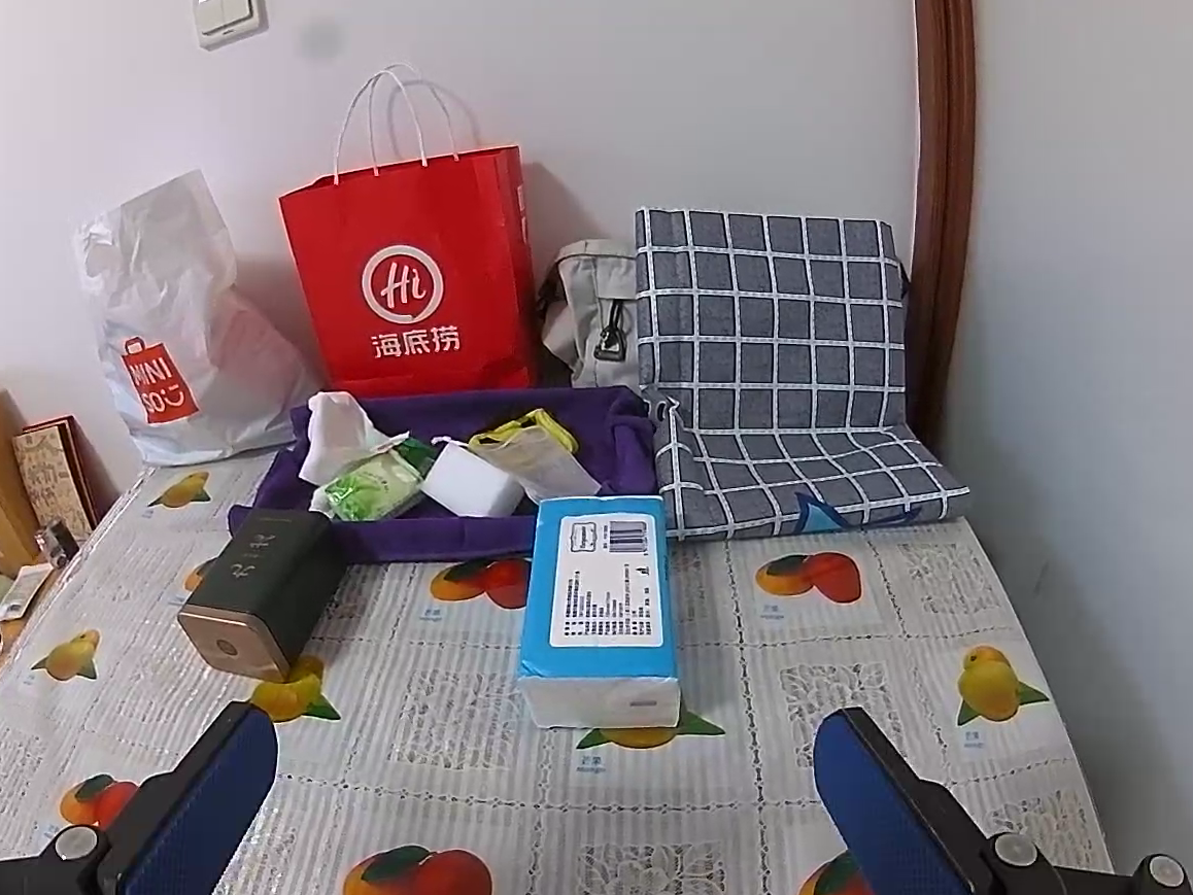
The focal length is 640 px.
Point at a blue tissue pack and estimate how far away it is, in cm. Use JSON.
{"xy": [598, 628], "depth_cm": 36.0}
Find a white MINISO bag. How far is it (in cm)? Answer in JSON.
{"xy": [203, 377], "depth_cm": 57.5}
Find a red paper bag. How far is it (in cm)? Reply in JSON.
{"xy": [415, 262], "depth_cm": 58.1}
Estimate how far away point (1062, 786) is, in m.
0.278
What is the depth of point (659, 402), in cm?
55.6
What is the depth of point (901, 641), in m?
0.392
